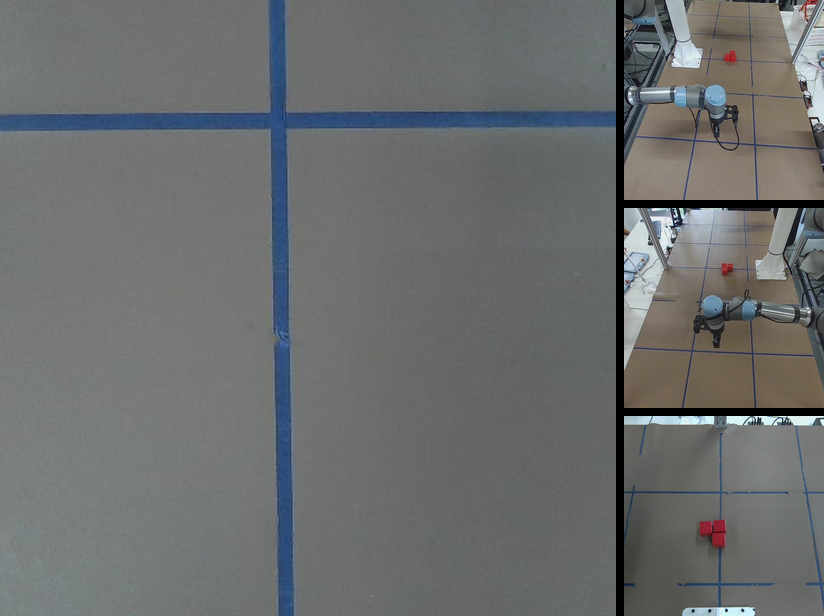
Input: Tell me how far into the scene the blue tape cross at (280,120) sits, measured from the camera.
Output: Depth: 36.7 centimetres.
Input: Could you estimate how far point (167,125) is from the camera?
Output: It's 36.2 centimetres away.
Input: Point (550,596) to the blue tape cross at (280,120), how far?
Output: Somewhere around 35.3 centimetres.
Input: How far do you reckon point (544,158) is from point (116,389)?
Output: About 30.4 centimetres apart.
Input: How much distance separates the camera from point (114,253)?
Output: 36.4 centimetres or so.
Input: depth from camera for point (245,99)
Output: Close to 36.5 centimetres.
Input: Find the depth of point (544,158).
Output: Somewhere near 38.0 centimetres.
